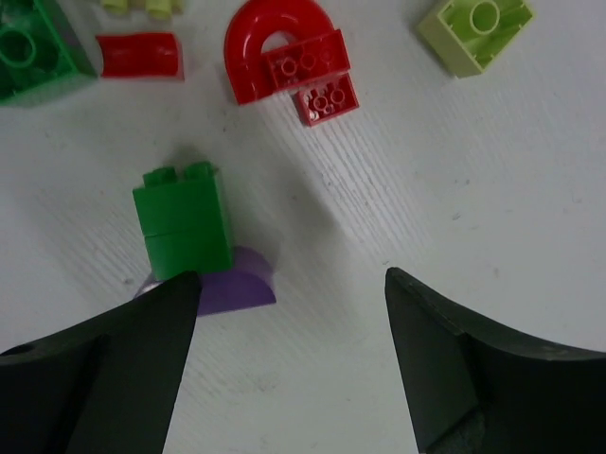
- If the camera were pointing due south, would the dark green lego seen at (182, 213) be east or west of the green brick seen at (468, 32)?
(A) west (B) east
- (B) east
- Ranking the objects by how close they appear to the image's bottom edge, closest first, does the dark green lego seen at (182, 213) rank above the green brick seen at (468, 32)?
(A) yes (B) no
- (A) yes
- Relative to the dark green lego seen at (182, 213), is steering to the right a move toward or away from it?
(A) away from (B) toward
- (A) away from
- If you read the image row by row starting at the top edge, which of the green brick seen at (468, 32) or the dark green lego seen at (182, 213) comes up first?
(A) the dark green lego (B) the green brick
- (B) the green brick
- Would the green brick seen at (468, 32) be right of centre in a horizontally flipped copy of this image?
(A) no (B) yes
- (A) no
